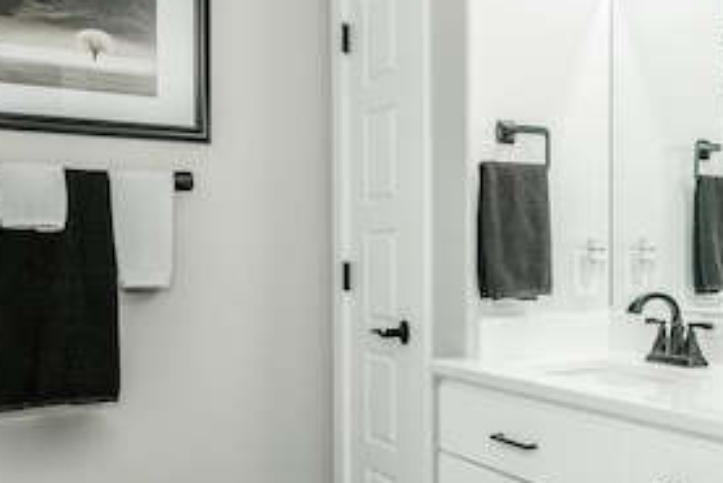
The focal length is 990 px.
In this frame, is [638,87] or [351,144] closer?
[638,87]

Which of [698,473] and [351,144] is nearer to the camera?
[698,473]

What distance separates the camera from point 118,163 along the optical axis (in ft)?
9.58

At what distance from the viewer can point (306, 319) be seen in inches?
124

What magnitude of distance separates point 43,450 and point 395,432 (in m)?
0.95

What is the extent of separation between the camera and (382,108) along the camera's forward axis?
114 inches

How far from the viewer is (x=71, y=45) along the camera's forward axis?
9.46 ft

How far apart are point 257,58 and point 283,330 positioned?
0.81 metres

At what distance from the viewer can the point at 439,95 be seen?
2.57 m

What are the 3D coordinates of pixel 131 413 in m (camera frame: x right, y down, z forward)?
(-0.64, 0.50, 2.91)

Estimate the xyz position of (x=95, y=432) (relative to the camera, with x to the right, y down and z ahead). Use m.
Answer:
(-0.73, 0.54, 2.87)

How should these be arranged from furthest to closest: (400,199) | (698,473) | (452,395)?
1. (400,199)
2. (452,395)
3. (698,473)

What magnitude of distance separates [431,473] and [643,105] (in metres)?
1.11

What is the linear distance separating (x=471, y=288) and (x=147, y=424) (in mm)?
1088

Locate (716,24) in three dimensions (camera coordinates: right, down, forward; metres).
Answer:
(0.85, -0.52, 2.34)

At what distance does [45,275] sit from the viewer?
8.82 feet

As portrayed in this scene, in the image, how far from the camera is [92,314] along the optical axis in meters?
2.72

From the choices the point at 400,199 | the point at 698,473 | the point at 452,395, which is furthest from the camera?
the point at 400,199

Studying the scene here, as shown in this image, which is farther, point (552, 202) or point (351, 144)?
point (351, 144)

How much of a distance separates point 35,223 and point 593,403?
155 centimetres

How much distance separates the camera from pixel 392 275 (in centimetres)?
280

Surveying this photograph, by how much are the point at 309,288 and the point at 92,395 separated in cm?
74

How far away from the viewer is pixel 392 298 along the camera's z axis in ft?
9.15
